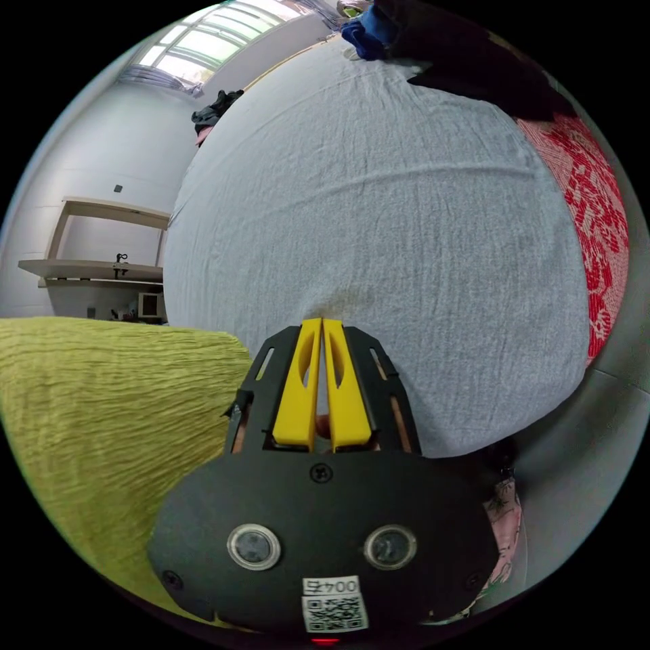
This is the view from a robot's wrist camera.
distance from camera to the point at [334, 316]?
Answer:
219 mm
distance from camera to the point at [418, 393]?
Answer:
172 mm
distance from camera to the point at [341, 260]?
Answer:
212 mm
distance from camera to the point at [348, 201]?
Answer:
203 mm
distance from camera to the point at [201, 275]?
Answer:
412 mm
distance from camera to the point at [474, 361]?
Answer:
143 mm
